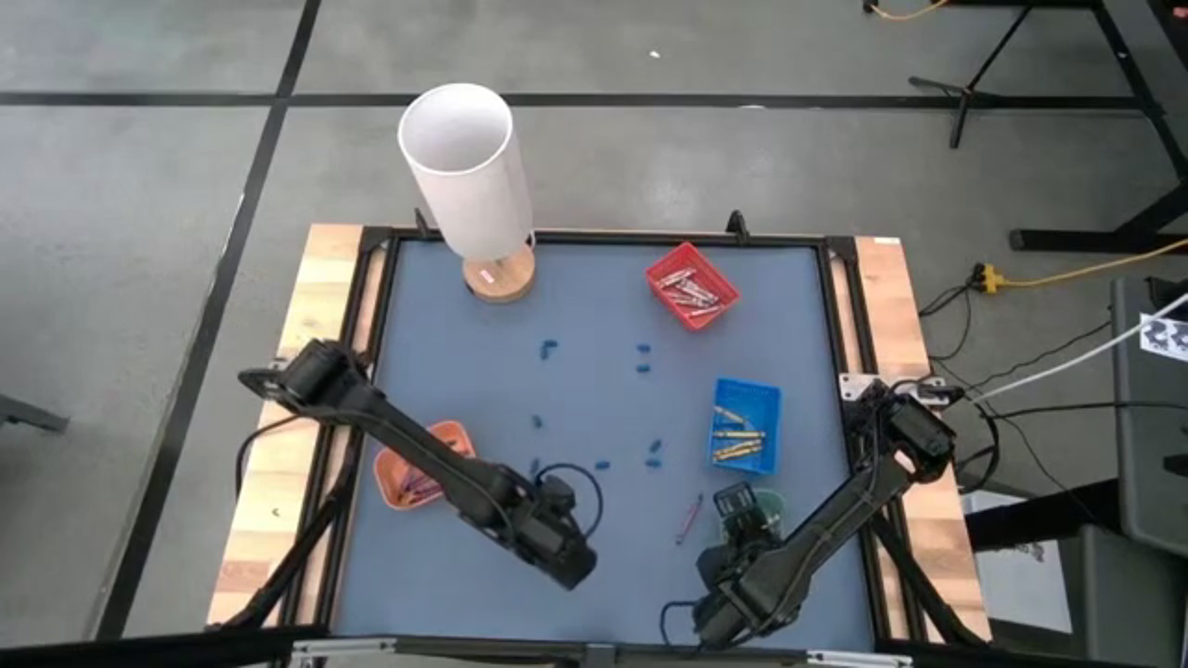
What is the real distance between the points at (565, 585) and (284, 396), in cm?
42.5
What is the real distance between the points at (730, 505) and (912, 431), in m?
0.265
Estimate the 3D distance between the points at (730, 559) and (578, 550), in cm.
21.3
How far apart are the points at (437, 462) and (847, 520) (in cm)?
45.6
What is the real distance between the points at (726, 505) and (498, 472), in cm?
33.1
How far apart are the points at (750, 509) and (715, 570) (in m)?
0.096
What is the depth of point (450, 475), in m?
0.682
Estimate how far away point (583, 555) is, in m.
0.799
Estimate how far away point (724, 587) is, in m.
0.706
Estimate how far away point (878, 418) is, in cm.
66.5
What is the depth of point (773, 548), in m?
0.653
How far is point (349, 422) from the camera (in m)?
0.641
